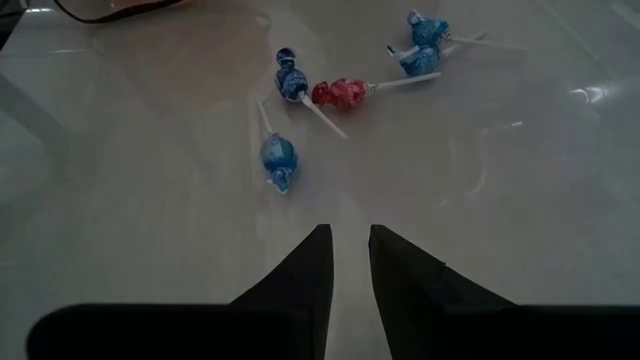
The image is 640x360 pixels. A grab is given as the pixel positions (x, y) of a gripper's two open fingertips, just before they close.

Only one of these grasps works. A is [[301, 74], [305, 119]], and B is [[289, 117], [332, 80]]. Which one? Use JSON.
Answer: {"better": "B", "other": "finger_hits_object"}

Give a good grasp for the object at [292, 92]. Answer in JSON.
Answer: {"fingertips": [[290, 118], [328, 78]]}

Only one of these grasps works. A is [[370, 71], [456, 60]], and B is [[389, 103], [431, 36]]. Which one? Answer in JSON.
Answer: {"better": "A", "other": "blocked"}

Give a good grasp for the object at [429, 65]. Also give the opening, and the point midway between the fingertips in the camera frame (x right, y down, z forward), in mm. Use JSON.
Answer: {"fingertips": [[366, 83], [462, 52]], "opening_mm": 71, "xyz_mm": [62, -77, 218]}

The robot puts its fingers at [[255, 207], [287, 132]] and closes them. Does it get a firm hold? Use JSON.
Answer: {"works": true}

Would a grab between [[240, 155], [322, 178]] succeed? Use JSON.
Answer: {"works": true}

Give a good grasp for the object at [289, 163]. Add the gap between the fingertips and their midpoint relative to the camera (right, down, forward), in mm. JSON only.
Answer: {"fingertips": [[246, 161], [313, 175]], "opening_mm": 43, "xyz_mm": [-25, -8, 186]}

